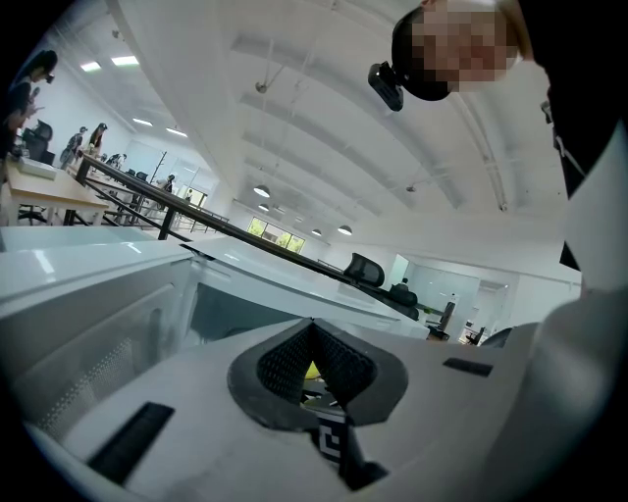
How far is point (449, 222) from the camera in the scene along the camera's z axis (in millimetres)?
3248

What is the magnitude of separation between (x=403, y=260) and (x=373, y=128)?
4.193 m

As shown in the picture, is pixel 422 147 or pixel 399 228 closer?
pixel 422 147

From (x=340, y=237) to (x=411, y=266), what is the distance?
114.20 inches

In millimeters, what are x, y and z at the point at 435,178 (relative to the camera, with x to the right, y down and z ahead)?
(2590, -1487, 2457)

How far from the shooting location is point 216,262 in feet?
0.431

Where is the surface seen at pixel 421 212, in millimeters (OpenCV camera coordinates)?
(3297, -1113, 3875)

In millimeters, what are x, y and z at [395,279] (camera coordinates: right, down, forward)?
(2783, 1057, 4566)

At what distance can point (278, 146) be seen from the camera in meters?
3.680

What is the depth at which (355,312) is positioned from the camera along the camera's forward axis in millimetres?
198

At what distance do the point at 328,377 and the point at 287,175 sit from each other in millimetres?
5441

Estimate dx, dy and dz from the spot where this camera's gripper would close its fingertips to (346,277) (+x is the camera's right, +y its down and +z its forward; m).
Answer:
(0.207, 0.135, 0.814)

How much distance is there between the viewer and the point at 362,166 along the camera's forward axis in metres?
3.333

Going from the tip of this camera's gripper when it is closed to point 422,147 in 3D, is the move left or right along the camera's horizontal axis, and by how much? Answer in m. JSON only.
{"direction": "right", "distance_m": 2.056}

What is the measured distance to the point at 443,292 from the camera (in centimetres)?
374.0

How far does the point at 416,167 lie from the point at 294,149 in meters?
3.097

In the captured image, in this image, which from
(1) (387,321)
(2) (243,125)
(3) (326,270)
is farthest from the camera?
(2) (243,125)

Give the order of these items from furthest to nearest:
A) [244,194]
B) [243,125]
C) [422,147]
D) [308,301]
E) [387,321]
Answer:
[244,194] → [243,125] → [422,147] → [387,321] → [308,301]

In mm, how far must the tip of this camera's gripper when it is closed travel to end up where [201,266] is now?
124

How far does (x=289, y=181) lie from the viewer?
508.3 cm

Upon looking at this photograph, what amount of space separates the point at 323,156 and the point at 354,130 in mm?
1214

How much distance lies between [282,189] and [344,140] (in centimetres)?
314.1

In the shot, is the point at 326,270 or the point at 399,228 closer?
the point at 326,270

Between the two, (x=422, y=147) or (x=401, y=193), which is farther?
(x=401, y=193)

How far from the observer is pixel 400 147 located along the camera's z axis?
234.5 cm

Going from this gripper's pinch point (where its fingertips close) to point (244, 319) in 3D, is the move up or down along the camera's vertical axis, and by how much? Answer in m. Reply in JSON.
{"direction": "down", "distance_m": 0.128}

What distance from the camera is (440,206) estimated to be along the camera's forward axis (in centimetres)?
317.8
